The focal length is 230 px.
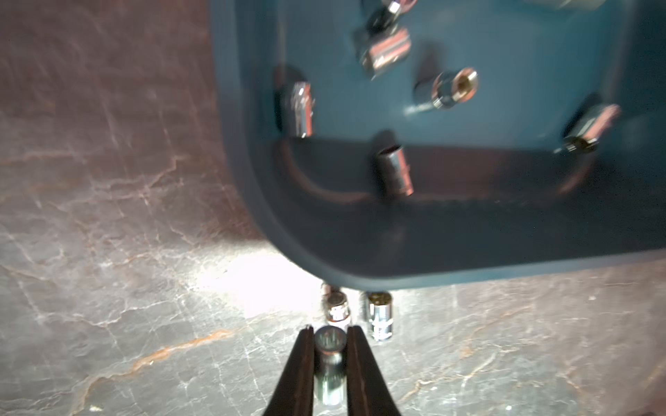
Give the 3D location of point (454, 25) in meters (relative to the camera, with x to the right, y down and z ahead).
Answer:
(0.067, -0.092, 0.126)

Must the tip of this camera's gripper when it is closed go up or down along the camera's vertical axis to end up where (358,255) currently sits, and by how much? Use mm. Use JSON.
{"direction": "up", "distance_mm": 34}

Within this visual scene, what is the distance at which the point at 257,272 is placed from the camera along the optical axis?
136 mm

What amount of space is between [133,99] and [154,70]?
0.01 m

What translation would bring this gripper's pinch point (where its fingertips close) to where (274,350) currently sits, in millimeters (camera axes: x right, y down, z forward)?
(-36, 37, 56)

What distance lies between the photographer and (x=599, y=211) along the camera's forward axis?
0.473 feet

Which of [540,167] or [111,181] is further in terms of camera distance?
[540,167]

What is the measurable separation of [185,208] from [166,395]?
0.11 meters

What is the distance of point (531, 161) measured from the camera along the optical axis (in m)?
0.16

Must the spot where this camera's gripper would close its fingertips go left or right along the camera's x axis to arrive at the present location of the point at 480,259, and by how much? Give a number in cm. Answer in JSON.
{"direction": "right", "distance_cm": 5.9}

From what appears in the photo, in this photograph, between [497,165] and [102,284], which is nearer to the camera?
[102,284]

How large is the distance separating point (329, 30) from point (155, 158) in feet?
0.33

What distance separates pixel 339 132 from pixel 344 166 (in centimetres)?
1.7

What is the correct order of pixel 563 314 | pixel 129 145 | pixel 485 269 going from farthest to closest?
pixel 563 314 > pixel 129 145 > pixel 485 269

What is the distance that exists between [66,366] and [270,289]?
0.365ft

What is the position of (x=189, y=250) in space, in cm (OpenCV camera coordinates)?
(-7.5, 2.2, 12.5)

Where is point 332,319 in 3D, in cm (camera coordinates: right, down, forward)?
(0.1, 6.4, 14.2)

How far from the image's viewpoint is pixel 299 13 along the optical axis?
10.8cm

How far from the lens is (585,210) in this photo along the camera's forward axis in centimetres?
14.7

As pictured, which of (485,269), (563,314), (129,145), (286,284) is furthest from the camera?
(563,314)

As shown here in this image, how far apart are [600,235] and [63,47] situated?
0.26 m

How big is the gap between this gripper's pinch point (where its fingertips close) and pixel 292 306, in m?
0.06

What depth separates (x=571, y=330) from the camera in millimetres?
222

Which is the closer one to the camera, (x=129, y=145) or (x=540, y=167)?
(x=129, y=145)

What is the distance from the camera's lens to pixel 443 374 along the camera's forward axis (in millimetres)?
194

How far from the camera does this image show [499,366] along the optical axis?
20.9cm

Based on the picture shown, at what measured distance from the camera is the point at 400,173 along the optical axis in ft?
0.41
